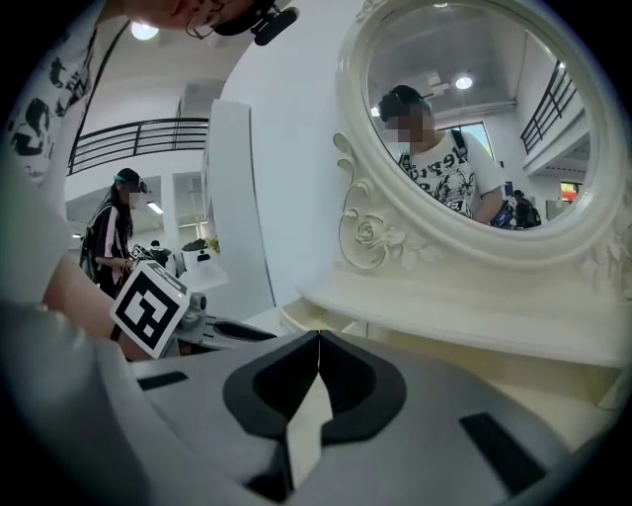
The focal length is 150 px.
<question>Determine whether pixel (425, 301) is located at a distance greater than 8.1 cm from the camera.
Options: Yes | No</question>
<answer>Yes</answer>
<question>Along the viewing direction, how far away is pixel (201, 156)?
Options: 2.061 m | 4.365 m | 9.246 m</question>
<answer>2.061 m</answer>
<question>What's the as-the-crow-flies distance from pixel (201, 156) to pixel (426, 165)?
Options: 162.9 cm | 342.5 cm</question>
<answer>342.5 cm</answer>
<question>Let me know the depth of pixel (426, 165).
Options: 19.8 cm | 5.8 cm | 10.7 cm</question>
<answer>19.8 cm</answer>
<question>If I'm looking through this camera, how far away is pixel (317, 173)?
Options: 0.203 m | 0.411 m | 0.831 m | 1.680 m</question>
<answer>0.411 m</answer>
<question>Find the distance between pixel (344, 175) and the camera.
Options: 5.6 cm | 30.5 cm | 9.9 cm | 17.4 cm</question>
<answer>30.5 cm</answer>
